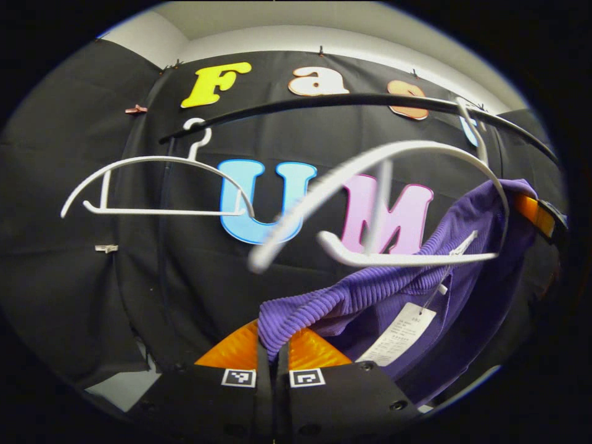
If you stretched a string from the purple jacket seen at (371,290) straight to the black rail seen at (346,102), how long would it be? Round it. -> 20 centimetres or so.
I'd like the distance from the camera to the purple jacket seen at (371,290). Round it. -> About 13 centimetres.
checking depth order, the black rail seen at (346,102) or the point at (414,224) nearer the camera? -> The black rail seen at (346,102) is in front.
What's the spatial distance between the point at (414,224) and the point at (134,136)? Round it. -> Straight line: 117 centimetres.
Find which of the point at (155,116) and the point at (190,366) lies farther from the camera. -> The point at (155,116) sits farther back.
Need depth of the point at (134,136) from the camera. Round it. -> Around 56 centimetres.
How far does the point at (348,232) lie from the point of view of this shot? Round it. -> Roughly 59 centimetres.
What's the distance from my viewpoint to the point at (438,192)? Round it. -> 58 centimetres or so.
